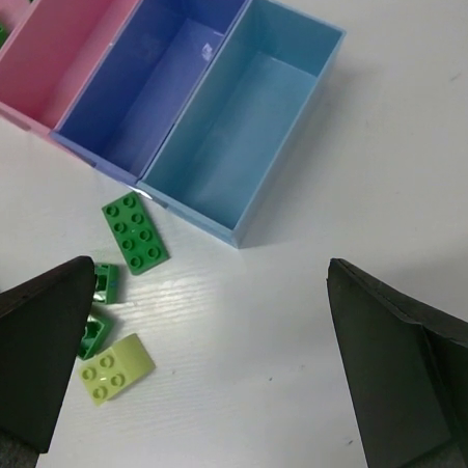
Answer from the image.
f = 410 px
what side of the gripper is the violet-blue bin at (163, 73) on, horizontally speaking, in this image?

left

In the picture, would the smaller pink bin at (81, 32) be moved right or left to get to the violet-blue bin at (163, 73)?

right

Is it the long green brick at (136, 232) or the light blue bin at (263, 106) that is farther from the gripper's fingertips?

the light blue bin

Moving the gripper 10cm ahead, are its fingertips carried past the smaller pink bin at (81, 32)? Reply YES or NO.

NO

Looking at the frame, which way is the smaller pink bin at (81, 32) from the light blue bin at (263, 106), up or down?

up

